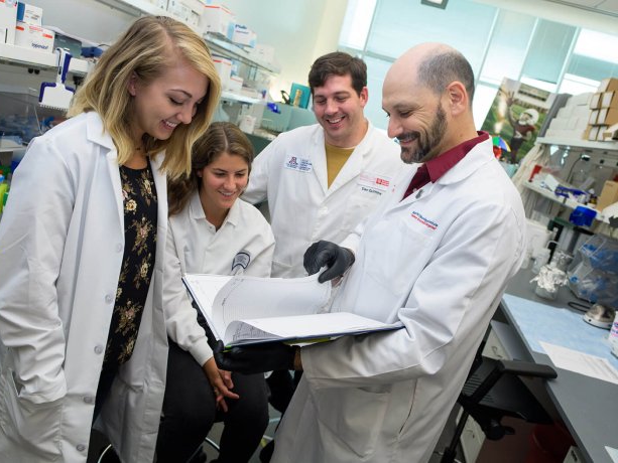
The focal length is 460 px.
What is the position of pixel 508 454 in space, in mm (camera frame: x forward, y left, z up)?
(2073, -898, -1004)

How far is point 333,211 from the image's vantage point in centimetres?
203

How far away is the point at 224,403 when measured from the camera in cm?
157

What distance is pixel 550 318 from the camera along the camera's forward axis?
7.44 ft

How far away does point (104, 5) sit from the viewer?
8.42 ft

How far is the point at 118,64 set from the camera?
1.13m

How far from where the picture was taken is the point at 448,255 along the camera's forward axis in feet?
3.41

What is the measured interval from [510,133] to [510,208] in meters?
4.92

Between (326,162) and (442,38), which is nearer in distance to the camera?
(326,162)

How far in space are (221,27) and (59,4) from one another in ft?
3.16

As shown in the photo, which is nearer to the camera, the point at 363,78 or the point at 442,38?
the point at 363,78

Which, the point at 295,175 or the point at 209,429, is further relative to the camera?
the point at 295,175

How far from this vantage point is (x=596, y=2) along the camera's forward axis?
5102 mm

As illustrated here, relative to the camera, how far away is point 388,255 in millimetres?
1218

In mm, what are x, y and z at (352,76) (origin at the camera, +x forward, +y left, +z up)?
(1968, -185, 660)

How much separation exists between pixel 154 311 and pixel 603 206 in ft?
8.38

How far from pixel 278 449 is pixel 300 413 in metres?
0.16

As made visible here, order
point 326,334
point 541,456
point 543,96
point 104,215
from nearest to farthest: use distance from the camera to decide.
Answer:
point 326,334 < point 104,215 < point 541,456 < point 543,96

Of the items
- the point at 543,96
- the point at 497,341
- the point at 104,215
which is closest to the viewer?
the point at 104,215

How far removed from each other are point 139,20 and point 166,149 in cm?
34

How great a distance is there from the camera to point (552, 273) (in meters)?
2.56

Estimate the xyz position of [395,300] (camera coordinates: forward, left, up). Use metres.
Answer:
(1.17, -0.22, -0.17)

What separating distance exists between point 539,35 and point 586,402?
6109 millimetres
